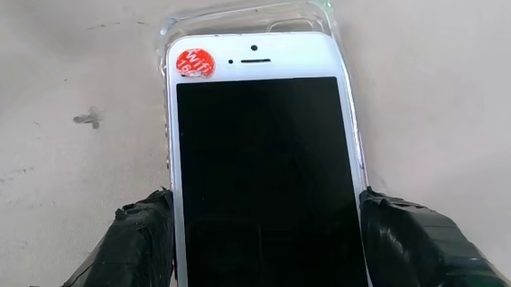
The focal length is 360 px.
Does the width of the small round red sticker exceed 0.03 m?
no
